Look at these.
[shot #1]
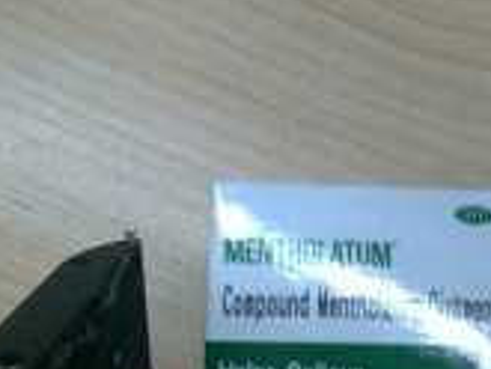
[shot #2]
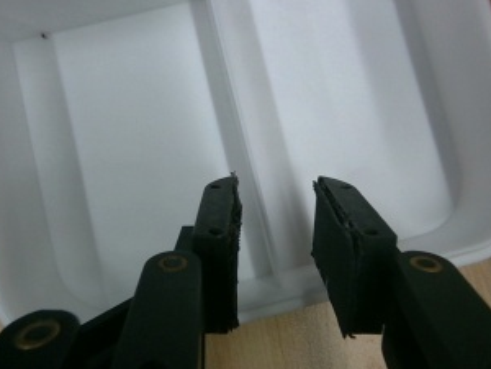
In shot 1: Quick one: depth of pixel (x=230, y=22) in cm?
16.1 cm
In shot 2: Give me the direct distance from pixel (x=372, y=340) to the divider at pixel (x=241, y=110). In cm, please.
9.3 cm
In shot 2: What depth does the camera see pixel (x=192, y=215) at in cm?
12.7 cm
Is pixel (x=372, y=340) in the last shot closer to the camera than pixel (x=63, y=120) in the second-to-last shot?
Yes
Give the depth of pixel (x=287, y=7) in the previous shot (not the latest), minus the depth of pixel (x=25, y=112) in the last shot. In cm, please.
3.2 cm
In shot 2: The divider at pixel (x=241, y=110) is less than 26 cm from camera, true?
Yes
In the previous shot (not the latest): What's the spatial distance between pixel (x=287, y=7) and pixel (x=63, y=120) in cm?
5.9 cm
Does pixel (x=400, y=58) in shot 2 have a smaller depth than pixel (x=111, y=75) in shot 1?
Yes
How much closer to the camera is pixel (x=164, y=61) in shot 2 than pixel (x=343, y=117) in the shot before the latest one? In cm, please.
2.0 cm
